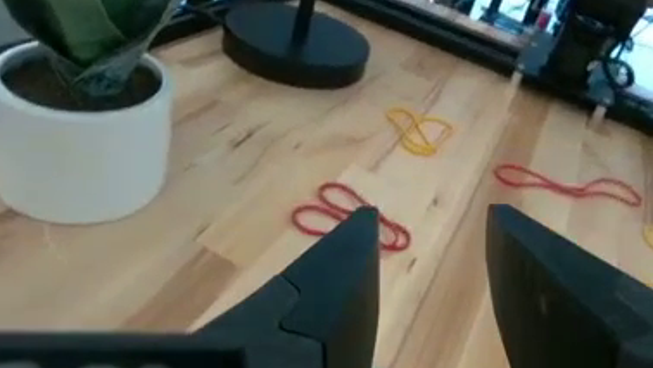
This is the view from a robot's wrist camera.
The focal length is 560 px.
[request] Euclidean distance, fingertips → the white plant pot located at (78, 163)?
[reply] About 26.2 centimetres.
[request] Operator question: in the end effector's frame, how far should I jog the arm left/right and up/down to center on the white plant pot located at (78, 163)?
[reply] Left by 17.8 centimetres and down by 6.3 centimetres.
